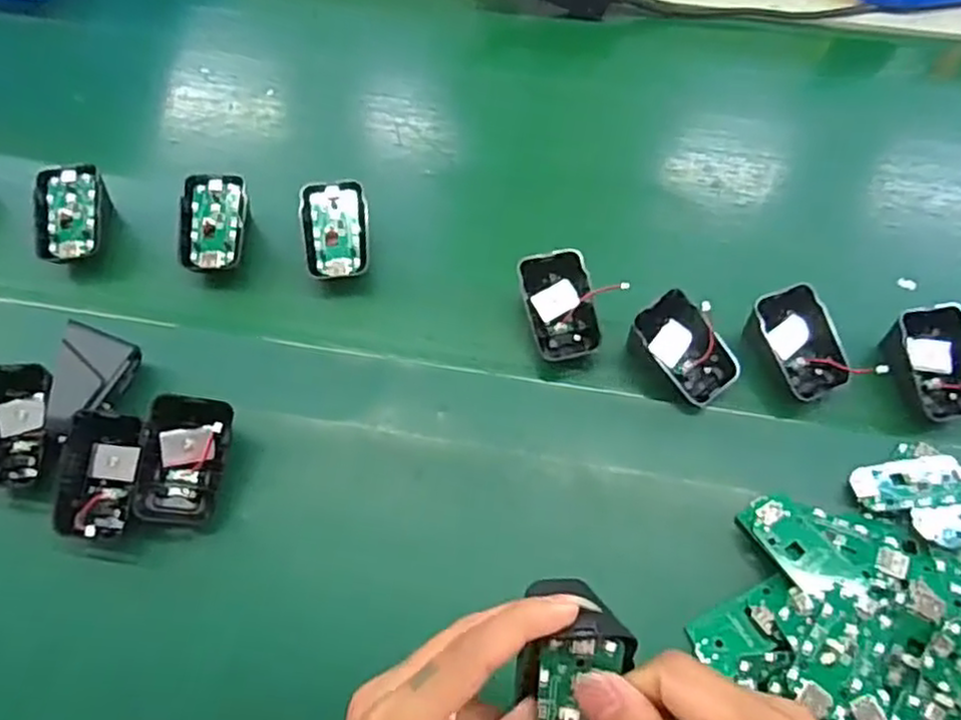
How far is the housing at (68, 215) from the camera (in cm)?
50.3
